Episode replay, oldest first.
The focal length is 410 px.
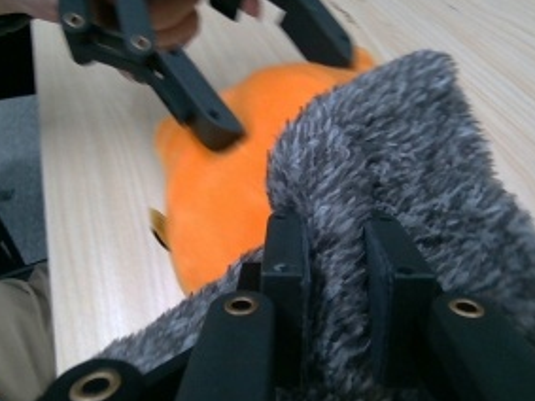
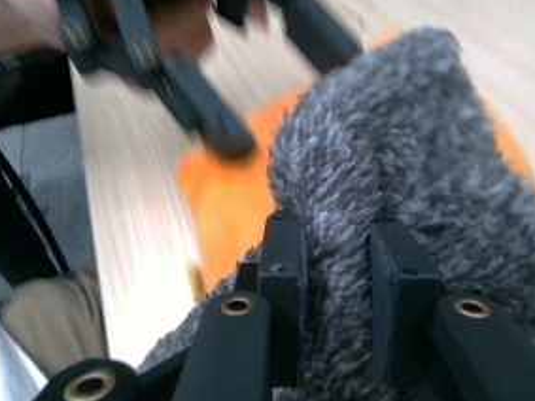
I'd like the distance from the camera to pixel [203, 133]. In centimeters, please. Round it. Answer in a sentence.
The z-distance from the camera to pixel [203, 133] is 14 cm.

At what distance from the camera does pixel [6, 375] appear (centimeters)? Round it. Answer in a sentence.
Seen from the camera, pixel [6, 375] lies at a depth of 28 cm.

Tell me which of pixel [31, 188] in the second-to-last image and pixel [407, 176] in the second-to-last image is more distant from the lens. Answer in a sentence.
Of pixel [31, 188] in the second-to-last image and pixel [407, 176] in the second-to-last image, the one with the larger depth is pixel [31, 188] in the second-to-last image.

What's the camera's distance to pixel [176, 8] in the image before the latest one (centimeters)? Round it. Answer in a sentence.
Pixel [176, 8] in the image before the latest one lies at roughly 20 cm from the camera.

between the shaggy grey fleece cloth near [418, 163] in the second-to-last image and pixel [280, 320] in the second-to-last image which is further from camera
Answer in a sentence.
Depth comparison of the shaggy grey fleece cloth near [418, 163] in the second-to-last image and pixel [280, 320] in the second-to-last image: the farther is the shaggy grey fleece cloth near [418, 163] in the second-to-last image.

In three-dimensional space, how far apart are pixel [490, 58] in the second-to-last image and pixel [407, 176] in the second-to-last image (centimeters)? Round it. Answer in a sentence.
The segment joining pixel [490, 58] in the second-to-last image and pixel [407, 176] in the second-to-last image has a length of 25 cm.

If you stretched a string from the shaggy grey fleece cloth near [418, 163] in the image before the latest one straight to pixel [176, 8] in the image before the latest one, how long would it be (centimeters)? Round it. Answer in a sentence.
Between the shaggy grey fleece cloth near [418, 163] in the image before the latest one and pixel [176, 8] in the image before the latest one, the distance is 15 cm.

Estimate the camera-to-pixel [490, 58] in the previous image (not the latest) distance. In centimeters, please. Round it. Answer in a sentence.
The distance between the lens and pixel [490, 58] in the previous image (not the latest) is 29 cm.

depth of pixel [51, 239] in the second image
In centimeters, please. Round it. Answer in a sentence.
The range from the camera to pixel [51, 239] in the second image is 49 cm.

